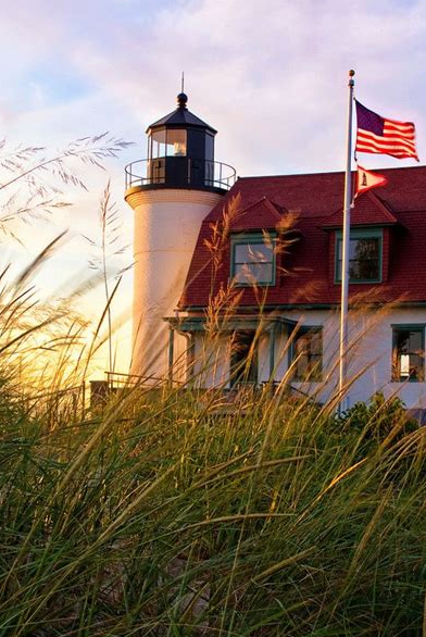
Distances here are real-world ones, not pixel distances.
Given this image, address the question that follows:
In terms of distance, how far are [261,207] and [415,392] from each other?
656 centimetres

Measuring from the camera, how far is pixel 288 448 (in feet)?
9.91

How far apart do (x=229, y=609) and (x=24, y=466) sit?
2.13 feet

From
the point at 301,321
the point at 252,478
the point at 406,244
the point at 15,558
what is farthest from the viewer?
the point at 406,244

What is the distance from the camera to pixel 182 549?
2330 millimetres

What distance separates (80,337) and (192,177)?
24.3 meters

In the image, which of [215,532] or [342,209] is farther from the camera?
[342,209]

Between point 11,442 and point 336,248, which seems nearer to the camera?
point 11,442

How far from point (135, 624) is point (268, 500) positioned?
1.01 metres

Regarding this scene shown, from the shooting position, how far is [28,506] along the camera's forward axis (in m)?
2.36

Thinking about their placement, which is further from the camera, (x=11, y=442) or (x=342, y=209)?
(x=342, y=209)

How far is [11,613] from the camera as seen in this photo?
1.96m

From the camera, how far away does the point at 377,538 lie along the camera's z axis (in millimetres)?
2749

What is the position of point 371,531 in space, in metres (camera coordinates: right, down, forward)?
(0.41, 0.55, 2.36)

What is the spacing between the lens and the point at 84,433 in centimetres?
283

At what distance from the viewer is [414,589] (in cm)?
265

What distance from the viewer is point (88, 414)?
11.9ft

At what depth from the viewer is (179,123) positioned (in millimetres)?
27720

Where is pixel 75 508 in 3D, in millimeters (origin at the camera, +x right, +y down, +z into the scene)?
(-344, 474, 2279)

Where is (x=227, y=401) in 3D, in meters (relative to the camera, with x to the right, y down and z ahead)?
(0.07, 0.38, 4.17)

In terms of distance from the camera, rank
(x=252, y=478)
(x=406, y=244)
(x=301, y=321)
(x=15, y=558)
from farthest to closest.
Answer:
(x=406, y=244) → (x=301, y=321) → (x=252, y=478) → (x=15, y=558)

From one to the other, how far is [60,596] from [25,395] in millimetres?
914

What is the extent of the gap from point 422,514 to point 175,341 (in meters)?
20.6
